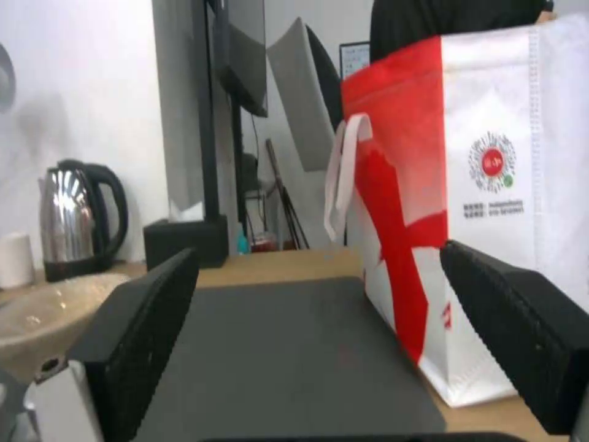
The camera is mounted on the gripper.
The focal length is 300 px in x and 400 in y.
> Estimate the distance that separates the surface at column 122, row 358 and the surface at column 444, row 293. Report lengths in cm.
30.4 centimetres
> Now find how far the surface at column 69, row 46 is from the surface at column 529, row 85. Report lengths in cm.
105.7 centimetres
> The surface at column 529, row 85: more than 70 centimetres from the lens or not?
Nope
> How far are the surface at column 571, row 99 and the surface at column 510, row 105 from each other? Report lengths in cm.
5.7 centimetres
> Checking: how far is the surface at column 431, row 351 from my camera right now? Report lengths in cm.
32.6 centimetres
